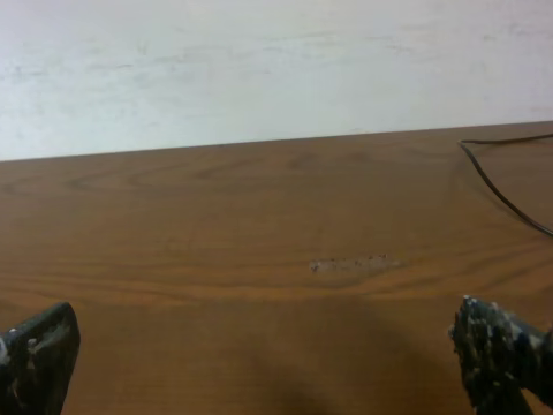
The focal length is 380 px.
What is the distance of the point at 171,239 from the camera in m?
0.413

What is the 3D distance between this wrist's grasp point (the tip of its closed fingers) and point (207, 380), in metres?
0.199

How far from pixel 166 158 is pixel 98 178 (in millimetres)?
106

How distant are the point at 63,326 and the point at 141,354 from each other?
23.0 cm

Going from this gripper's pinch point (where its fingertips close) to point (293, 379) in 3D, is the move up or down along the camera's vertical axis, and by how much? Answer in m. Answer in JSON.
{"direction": "down", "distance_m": 0.087}

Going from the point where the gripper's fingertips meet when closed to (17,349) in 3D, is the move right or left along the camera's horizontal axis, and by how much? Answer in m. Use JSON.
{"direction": "left", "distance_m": 0.046}

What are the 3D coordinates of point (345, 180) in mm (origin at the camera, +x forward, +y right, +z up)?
(489, 88, 35)

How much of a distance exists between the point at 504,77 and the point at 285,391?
0.547 m

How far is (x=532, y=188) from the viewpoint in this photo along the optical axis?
0.439 meters

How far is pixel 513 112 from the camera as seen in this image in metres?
0.586

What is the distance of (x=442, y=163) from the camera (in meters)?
0.506

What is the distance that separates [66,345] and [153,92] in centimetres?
55.3

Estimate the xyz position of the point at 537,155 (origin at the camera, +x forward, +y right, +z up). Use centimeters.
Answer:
(50.2, 34.2, 6.9)

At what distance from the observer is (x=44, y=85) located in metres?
0.571

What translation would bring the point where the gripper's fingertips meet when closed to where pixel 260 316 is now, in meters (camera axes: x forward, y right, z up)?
(0.218, -0.009, -0.057)

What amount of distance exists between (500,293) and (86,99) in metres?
0.608

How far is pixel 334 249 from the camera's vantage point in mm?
377

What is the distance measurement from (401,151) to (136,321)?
41.4 cm

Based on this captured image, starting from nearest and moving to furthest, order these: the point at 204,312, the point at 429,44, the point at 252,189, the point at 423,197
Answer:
1. the point at 204,312
2. the point at 423,197
3. the point at 252,189
4. the point at 429,44

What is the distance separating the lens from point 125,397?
10.26 inches

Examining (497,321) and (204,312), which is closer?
(497,321)

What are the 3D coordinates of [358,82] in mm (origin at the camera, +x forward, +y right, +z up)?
(565, 123, 187)

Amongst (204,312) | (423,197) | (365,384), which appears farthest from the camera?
(423,197)

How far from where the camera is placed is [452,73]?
21.94 inches

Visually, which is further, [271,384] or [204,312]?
[204,312]

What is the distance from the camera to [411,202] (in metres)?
0.434
